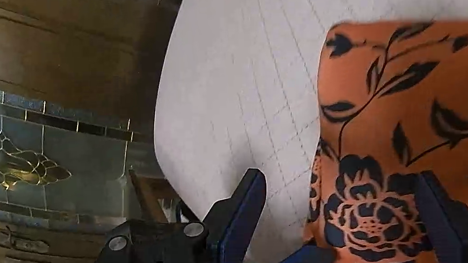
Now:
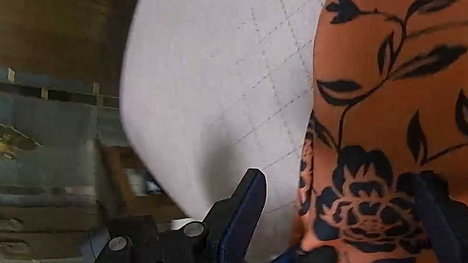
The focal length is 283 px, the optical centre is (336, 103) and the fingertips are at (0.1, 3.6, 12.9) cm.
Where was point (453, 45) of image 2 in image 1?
[425, 62]
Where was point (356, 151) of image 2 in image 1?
[353, 159]
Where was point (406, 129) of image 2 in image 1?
[391, 136]
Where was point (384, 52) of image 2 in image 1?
[371, 75]
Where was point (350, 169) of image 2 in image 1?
[349, 175]
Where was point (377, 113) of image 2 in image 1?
[368, 125]
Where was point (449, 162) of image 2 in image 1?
[429, 161]
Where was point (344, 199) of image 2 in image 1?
[346, 203]
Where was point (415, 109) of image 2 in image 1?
[398, 119]
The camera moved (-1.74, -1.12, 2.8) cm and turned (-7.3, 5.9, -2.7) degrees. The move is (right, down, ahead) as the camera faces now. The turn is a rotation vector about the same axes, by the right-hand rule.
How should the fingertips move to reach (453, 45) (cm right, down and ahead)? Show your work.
In image 1: (425, 62)
Lens distortion: too large to triangulate
Depth by eye: about 12.0 cm
Right of the camera: about 5.4 cm
Down from the camera: about -2.6 cm
Offset = (right, down, depth) - fingertips = (5.4, -2.6, 12.0) - (0.1, 3.6, 12.9) = (5.3, -6.2, -0.9) cm
Between the fingers? no
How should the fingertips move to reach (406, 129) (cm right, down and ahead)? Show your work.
In image 1: (391, 136)
Lens distortion: small
Without the rotation = (391, 136) rotated by (7.3, -5.9, 2.7) degrees = (360, 101)
Shift in x = 360 - 406 = -46 px
Pixels from centre = 360 - 336 = 24 px
Depth = (focal length * move right - pixels from centre * move ahead) / shift = (283 * (-1.74) - 24 * 2.8) / (-46) = (-492.42 - 67.2) / (-46) = -559.62 / (-46) = 12.2 cm
Right of the camera = (x - centre x) * depth / focal length = (406 - 336) * 12.2 / 283 = 3.0 cm
Down from the camera = (y - centre y) * depth / focal length = (129 - 103) * 12.2 / 283 = 1.1 cm
Offset = (right, down, depth) - fingertips = (3.0, 1.1, 12.2) - (0.1, 3.6, 12.9) = (2.9, -2.5, -0.7) cm
Between the fingers? no
